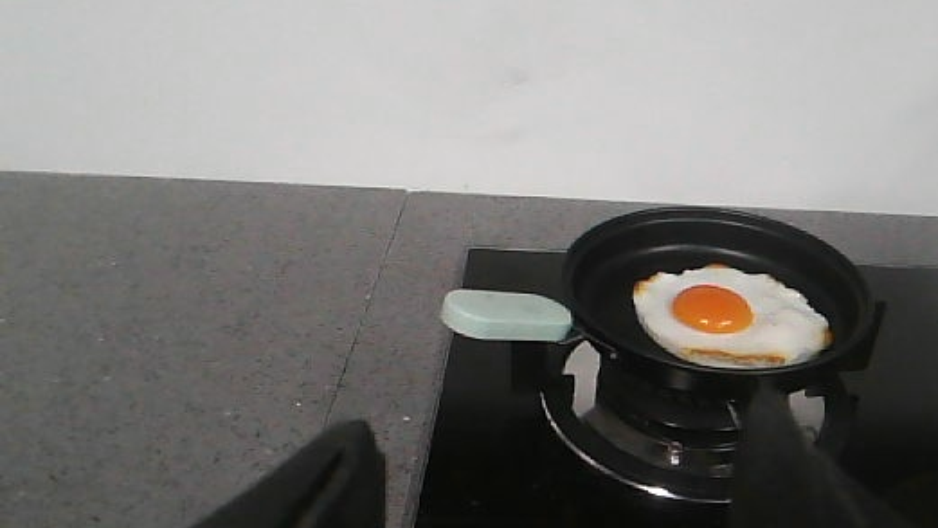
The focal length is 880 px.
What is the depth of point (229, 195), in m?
0.728
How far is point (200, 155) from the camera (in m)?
0.736
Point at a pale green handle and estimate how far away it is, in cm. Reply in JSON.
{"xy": [490, 316], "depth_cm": 38.9}
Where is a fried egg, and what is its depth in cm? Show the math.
Position in the image: (717, 316)
Edges: (638, 316), (821, 316)
Apparent size = 821 - 638 = 183 px
True size ≈ 10.0 cm
Distance from the camera = focal length · true size / apparent size = 880 · 10.0 / 183 = 48.1 cm
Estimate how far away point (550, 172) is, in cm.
74.3
